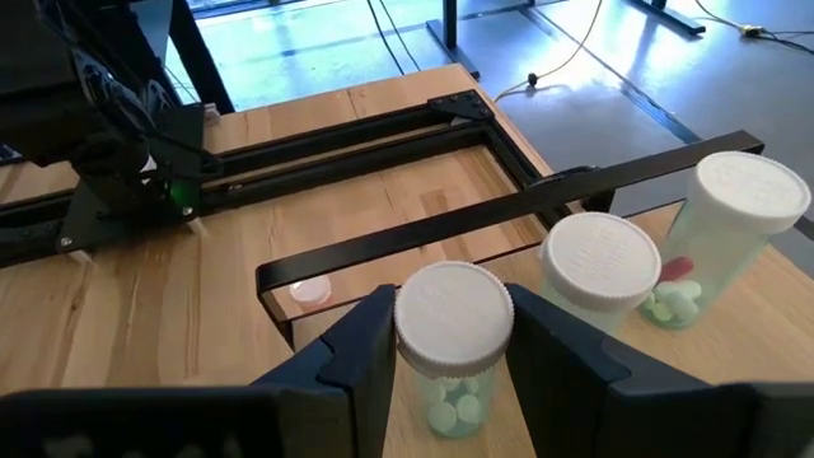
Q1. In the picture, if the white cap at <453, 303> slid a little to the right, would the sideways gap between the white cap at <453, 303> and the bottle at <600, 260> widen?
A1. No

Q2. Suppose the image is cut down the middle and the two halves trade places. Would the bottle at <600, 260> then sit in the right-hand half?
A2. No

